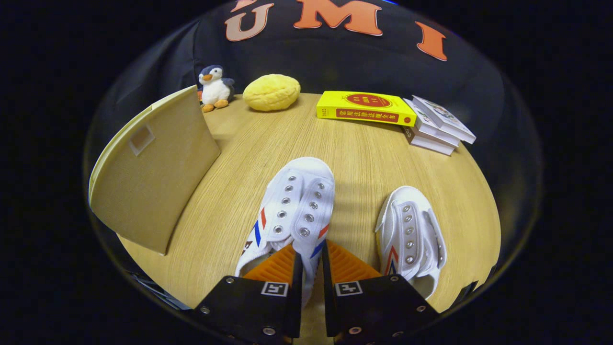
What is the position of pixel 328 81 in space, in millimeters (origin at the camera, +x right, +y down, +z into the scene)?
(69, -467, 539)

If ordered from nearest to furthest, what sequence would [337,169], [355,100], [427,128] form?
[337,169]
[427,128]
[355,100]

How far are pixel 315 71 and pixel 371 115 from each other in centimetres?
39.8

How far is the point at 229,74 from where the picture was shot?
0.57 m

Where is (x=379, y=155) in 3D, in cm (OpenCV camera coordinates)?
(13.6, -5.3, 29.3)

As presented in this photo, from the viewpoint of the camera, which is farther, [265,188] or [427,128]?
[427,128]

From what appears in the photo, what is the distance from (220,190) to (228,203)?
0.112ft

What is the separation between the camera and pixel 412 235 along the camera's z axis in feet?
0.42

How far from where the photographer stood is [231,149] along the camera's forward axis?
0.30 meters

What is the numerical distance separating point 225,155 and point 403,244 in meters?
0.34

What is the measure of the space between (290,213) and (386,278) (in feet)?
0.33

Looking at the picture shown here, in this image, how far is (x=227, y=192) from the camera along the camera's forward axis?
0.23 metres

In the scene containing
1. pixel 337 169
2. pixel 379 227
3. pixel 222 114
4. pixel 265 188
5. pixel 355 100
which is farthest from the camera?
pixel 222 114

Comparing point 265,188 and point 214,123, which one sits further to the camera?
point 214,123

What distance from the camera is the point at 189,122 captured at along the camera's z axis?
0.572ft

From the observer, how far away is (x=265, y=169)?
0.867 ft

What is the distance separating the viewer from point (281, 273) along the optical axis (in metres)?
0.09

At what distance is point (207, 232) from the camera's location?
17.9 centimetres

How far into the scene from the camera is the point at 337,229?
195 mm

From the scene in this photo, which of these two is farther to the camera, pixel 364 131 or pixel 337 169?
pixel 364 131

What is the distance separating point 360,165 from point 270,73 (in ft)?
2.17

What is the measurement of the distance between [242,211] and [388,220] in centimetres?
19.6

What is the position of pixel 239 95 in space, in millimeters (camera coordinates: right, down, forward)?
(-324, -427, 557)
